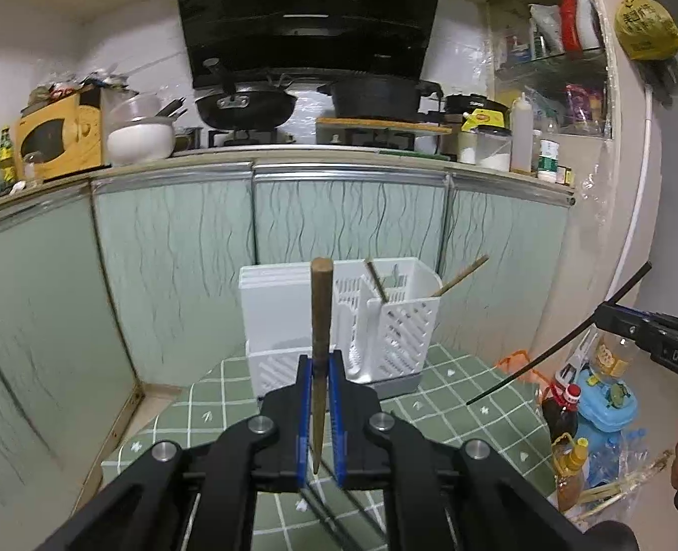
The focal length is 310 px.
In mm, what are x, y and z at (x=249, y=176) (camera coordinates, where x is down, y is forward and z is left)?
(-220, 634, 193)

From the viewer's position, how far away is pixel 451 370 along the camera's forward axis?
0.48 meters

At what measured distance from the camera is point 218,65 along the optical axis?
0.52 meters

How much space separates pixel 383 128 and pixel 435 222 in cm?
35.9

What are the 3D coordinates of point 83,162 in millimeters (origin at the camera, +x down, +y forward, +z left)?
(-383, 691, 812)

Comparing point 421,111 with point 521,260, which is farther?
point 421,111

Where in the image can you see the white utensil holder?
[338, 324]

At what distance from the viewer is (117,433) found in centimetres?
66.1

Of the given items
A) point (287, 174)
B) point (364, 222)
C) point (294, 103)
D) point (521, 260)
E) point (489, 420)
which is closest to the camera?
point (489, 420)

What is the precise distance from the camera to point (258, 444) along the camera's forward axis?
70mm

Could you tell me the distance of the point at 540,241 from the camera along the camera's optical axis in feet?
2.45

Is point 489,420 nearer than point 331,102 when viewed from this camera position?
Yes

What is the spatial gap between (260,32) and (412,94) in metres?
0.59

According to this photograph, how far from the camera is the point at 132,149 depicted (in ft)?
1.85

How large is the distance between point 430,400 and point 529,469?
0.19 metres

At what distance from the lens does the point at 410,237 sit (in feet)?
2.37

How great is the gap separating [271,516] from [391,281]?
337 millimetres

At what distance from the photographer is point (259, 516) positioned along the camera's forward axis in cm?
23.6
